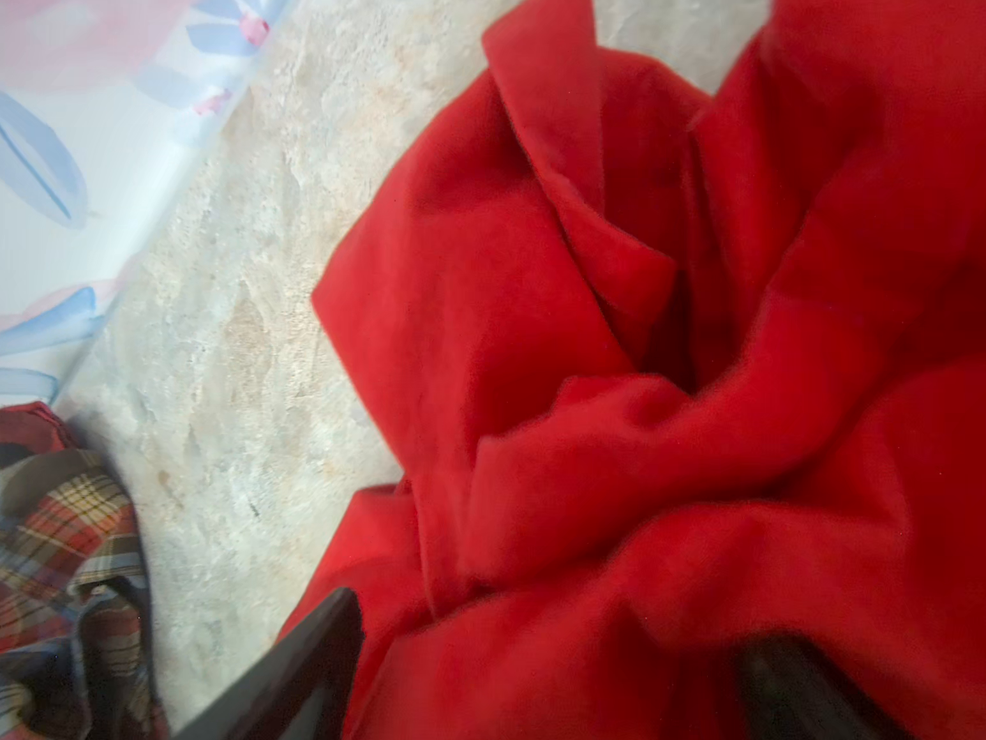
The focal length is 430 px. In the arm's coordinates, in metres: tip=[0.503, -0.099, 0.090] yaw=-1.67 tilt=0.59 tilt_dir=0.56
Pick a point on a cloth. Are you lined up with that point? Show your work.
Cloth: at (60, 690)
Spot straight below the gripper: (615, 506)
Error right in the image: about -0.324 m
Error up in the image: about -0.132 m
Image right, in the arm's axes = (cos(yaw), sin(yaw)) = (cos(-1.67), sin(-1.67)) = (-0.099, -0.995)
Image up, in the arm's axes = (-sin(yaw), cos(yaw)) = (0.995, -0.099)
Move = error right * image right + error up * image up = -0.324 * (-0.099, -0.995) + (-0.132) * (0.995, -0.099) = (-0.099, 0.335) m
Goal = tip + move = (0.503, -0.099) + (-0.099, 0.335) = (0.404, 0.236) m
Length of the move = sqrt((-0.099)^2 + 0.335^2) = 0.349 m
Lined up (within 0.02 m)? 0.349 >= 0.02, so no
